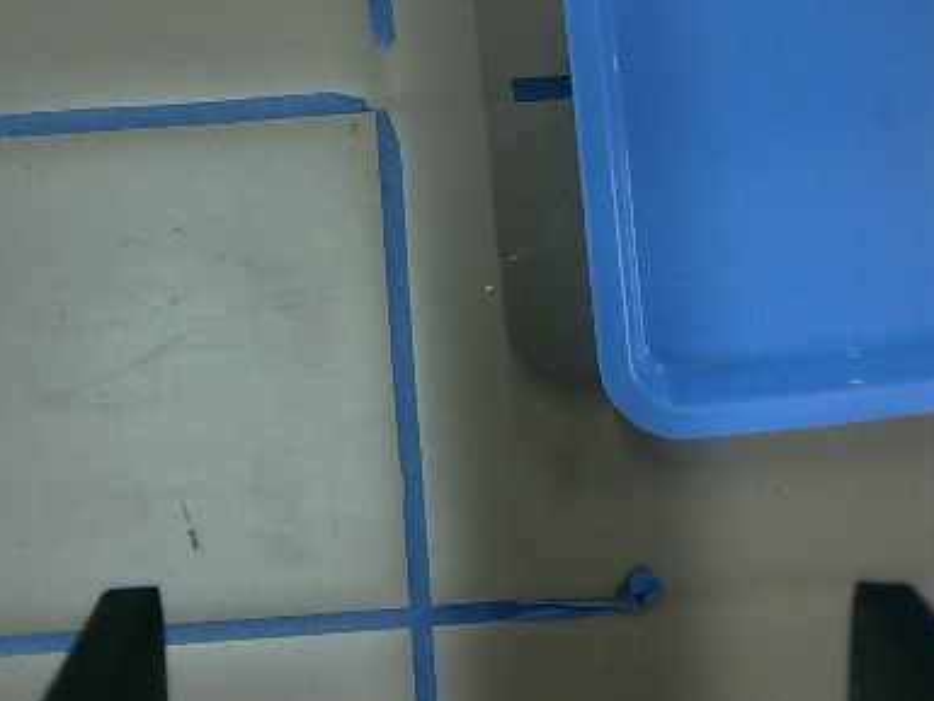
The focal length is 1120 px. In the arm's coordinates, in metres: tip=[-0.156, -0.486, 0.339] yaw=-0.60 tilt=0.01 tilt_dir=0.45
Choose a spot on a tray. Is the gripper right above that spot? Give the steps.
Tray: pixel (881, 18)
Spot straight below the gripper: (451, 244)
Offset right in the image ≈ 0.190 m
Offset up in the image ≈ 0.100 m
Image right, in the arm's axes = (cos(yaw), sin(yaw)) = (cos(-0.60), sin(-0.60)) = (0.825, -0.565)
Image up, in the arm's axes = (-sin(yaw), cos(yaw)) = (0.565, 0.825)
Move = offset right · image right + offset up · image up = 0.190 · (0.825, -0.565) + 0.100 · (0.565, 0.825) = (0.213, -0.025) m
New position = tip + move = (-0.156, -0.486) + (0.213, -0.025) = (0.057, -0.511) m
Distance to move = √(0.213² + (-0.025)²) = 0.214 m
Lined up (within 0.02 m)? 0.214 ≥ 0.02, so no
